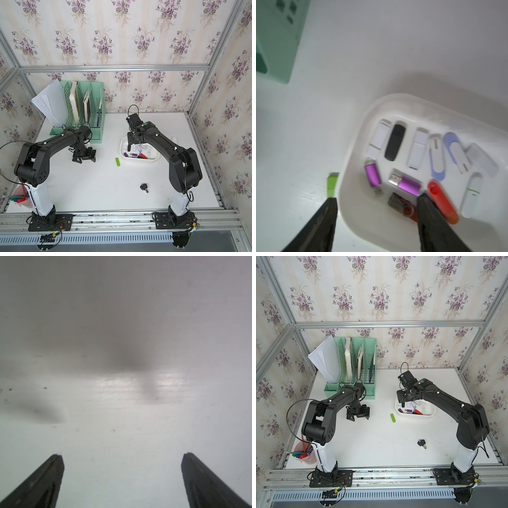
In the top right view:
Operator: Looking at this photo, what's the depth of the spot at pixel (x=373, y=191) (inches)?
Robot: 8.6 in.
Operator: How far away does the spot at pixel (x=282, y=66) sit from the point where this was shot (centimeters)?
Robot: 19.6 cm.
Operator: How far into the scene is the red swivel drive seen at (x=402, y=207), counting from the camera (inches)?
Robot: 8.4 in.
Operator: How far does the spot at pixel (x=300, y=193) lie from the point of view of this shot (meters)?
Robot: 0.213 m.
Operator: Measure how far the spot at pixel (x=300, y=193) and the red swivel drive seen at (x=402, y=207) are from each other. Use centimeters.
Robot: 16.0 cm.
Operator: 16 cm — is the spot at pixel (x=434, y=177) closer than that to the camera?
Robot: Nope.
